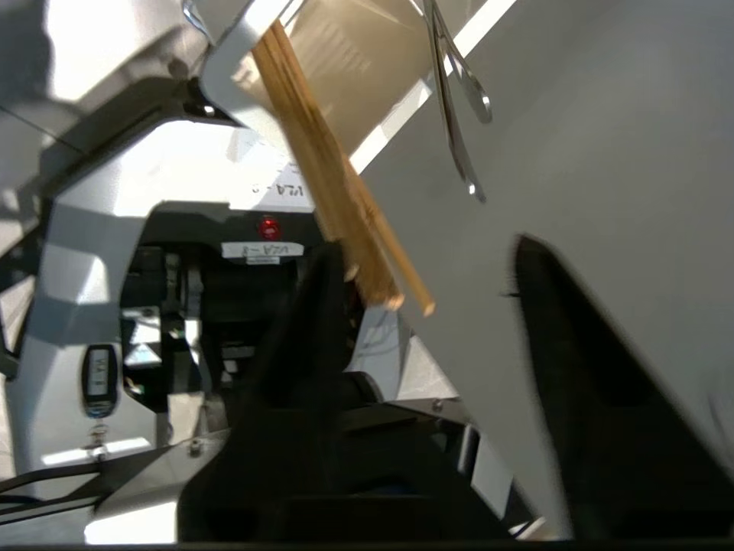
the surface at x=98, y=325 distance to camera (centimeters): 60.4
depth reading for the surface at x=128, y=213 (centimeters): 54.2
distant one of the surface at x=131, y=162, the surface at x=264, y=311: surface at x=264, y=311
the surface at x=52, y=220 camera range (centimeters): 53.1
